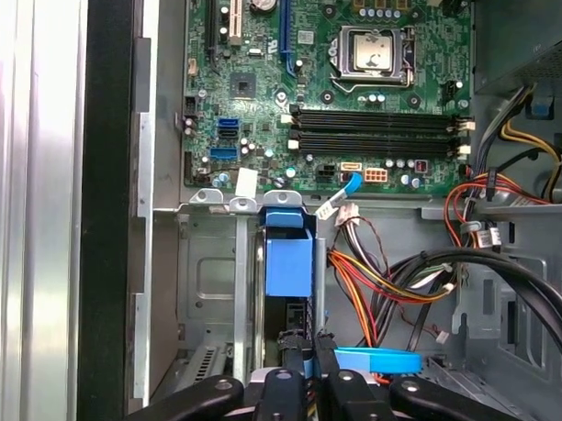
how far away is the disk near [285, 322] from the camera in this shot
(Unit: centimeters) 17.0 cm or so.
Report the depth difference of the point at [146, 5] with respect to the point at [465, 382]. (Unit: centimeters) About -13.5 cm.
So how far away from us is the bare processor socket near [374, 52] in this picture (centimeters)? Estimated at 30.9 cm.
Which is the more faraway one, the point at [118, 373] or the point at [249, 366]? The point at [249, 366] lies farther out.
